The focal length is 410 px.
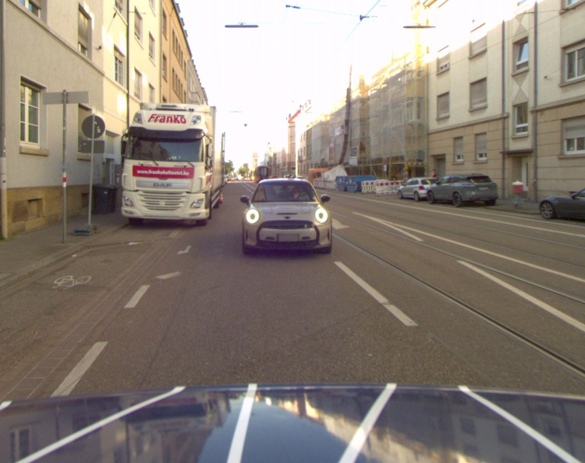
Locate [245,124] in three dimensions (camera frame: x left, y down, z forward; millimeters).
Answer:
(3965, -8788, 32647)

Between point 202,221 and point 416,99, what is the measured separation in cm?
2466

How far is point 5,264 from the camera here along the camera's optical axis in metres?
6.94

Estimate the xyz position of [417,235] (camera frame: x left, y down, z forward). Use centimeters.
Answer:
(-322, 4, 1130)

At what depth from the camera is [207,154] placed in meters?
11.4

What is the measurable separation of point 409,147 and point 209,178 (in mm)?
26364

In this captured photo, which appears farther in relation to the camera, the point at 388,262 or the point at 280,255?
the point at 388,262

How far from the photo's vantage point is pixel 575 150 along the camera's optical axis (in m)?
19.3

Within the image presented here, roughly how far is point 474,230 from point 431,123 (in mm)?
20753

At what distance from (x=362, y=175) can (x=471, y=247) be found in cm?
3090

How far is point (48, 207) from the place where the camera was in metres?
10.8

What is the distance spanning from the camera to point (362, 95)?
45055mm

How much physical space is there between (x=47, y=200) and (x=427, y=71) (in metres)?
28.5

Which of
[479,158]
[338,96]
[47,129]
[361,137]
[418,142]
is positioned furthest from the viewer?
[338,96]

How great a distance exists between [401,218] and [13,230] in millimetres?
12242

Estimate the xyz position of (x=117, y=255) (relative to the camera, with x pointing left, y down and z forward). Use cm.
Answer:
(364, 48, 827)

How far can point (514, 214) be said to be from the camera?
1762 cm

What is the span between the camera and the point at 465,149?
27003 mm

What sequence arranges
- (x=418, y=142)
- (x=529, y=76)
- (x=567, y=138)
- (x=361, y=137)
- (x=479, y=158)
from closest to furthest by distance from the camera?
(x=567, y=138) < (x=529, y=76) < (x=479, y=158) < (x=418, y=142) < (x=361, y=137)

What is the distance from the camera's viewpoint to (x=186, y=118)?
1123 cm

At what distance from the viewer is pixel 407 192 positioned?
26960mm

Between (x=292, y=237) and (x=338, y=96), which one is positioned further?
(x=338, y=96)

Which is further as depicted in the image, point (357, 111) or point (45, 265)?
point (357, 111)
